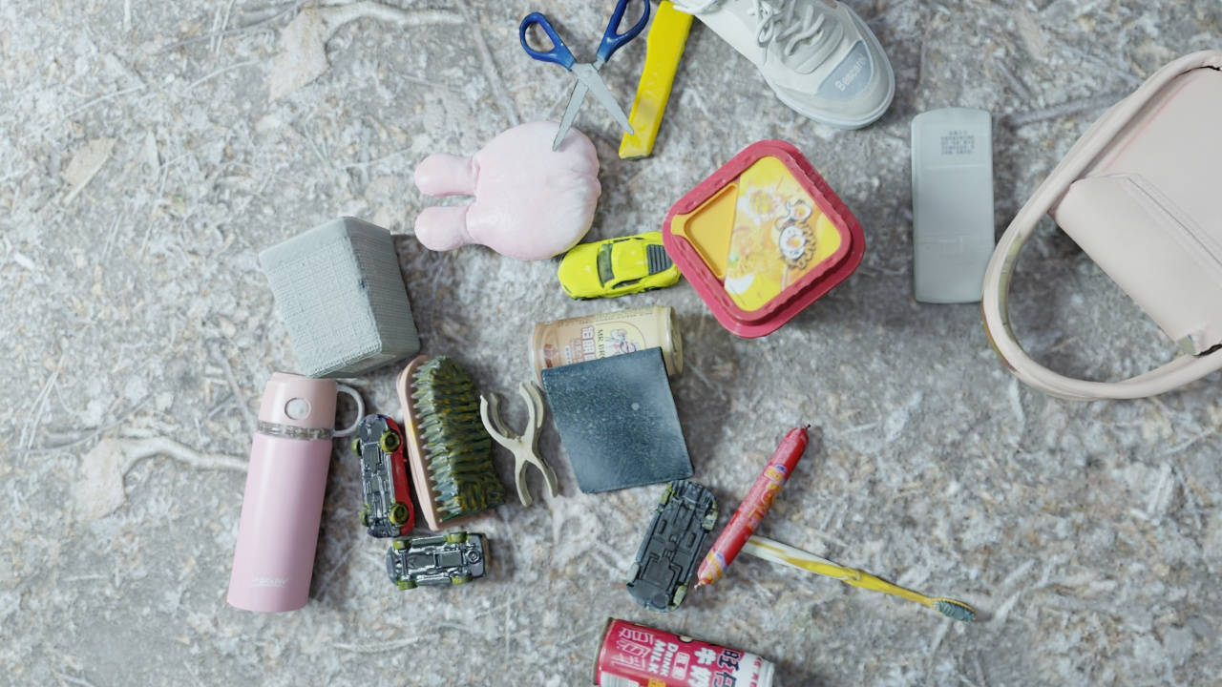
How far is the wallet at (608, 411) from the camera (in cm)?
68.8
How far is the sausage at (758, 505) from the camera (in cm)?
67.7
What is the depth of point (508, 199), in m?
0.708
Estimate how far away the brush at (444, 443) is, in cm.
73.1
